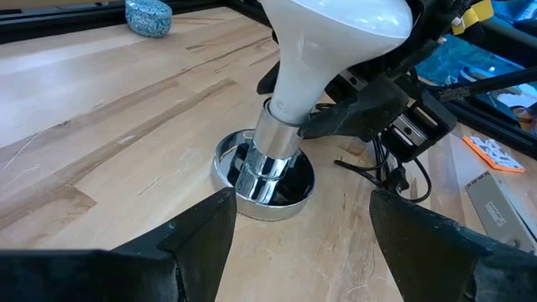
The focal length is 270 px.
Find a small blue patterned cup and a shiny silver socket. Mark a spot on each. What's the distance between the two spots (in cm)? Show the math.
Small blue patterned cup: pixel (148, 13), depth ≈ 38.2 cm
Shiny silver socket: pixel (262, 164), depth ≈ 21.8 cm
Difference in the image plane ≈ 26.6 cm
Depth difference = 38.2 - 21.8 = 16.4 cm
Distance = sqrt(difference in the image plane^2 + depth difference^2) = sqrt(26.6^2 + 16.4^2) = 31.2 cm
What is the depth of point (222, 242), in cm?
8.9
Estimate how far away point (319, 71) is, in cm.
16.1
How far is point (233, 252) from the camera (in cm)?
20.2
